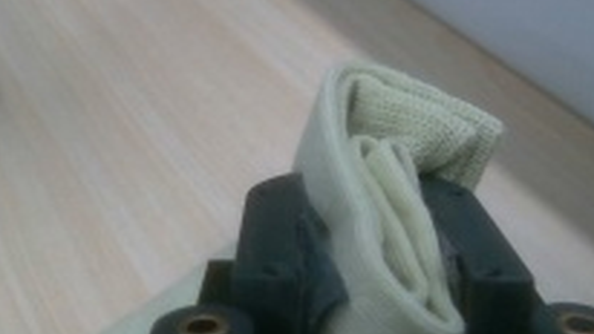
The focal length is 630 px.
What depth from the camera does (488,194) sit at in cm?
18.5

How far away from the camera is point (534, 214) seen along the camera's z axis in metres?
0.18

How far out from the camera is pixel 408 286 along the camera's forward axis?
79 mm

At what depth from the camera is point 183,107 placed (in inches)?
9.07

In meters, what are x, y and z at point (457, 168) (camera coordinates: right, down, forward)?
(0.029, 0.000, 0.112)

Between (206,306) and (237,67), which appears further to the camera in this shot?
(237,67)

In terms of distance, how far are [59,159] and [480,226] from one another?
177 millimetres

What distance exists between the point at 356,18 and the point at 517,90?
0.07 meters

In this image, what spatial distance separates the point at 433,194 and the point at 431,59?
132 mm

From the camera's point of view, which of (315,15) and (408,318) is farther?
(315,15)

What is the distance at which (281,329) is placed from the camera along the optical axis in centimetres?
7.4

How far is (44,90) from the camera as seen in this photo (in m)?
0.25

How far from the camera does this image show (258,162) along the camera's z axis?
0.21m

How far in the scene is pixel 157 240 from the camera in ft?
0.64

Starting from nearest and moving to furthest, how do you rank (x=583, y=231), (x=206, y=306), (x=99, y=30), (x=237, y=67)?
(x=206, y=306), (x=583, y=231), (x=237, y=67), (x=99, y=30)

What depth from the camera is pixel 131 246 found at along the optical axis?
0.644 feet

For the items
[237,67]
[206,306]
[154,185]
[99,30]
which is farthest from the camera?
[99,30]

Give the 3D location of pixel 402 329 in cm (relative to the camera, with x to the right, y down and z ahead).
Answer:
(1.3, 2.0, 7.5)

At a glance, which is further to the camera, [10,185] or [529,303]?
[10,185]

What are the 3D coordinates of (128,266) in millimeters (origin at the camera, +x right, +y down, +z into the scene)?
(-52, 31, 192)

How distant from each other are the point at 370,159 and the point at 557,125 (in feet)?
0.41

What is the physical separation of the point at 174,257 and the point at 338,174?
0.11 meters
